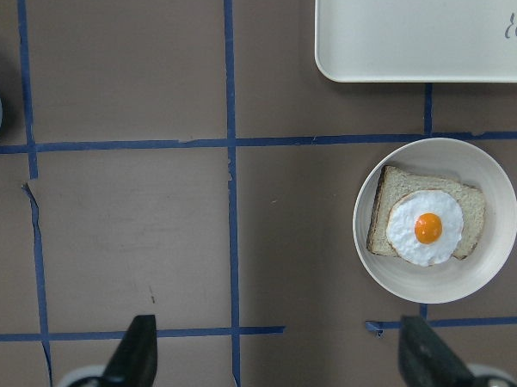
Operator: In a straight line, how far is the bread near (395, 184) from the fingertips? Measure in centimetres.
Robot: 35.6
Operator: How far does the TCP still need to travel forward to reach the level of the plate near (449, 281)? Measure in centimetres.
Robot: 32.4
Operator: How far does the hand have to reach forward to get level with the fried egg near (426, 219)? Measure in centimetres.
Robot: 30.6
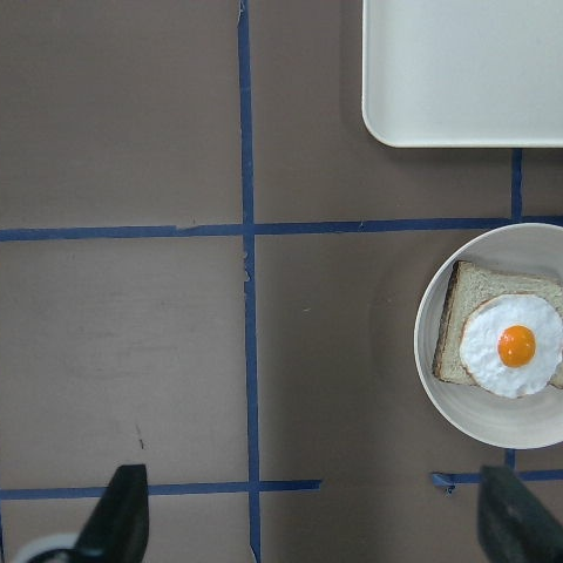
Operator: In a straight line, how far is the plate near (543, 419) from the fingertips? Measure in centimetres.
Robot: 41.4
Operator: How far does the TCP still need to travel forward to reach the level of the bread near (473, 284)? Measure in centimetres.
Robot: 31.6
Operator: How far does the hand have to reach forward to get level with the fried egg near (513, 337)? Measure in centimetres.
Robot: 30.6
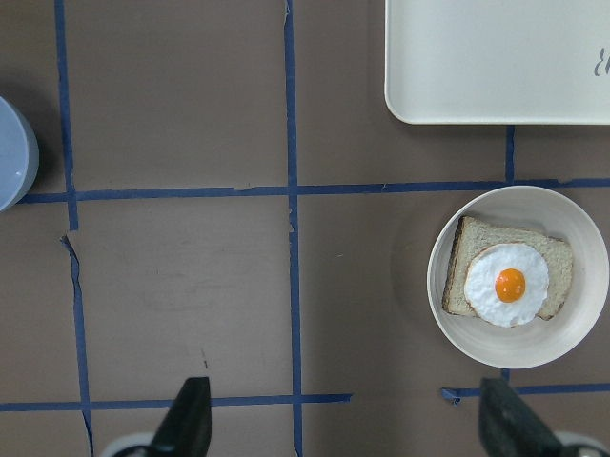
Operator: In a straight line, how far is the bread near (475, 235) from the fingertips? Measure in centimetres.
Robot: 35.6
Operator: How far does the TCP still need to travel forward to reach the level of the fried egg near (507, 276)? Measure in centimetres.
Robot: 30.6
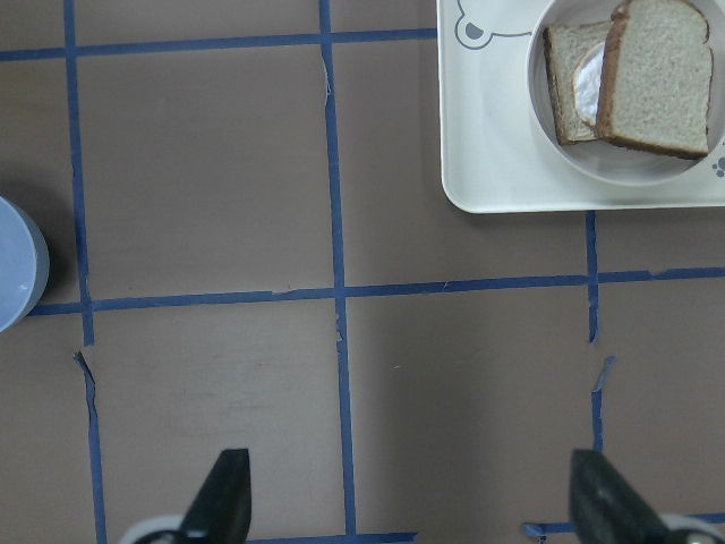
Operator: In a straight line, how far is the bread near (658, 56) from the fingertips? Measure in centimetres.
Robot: 44.3
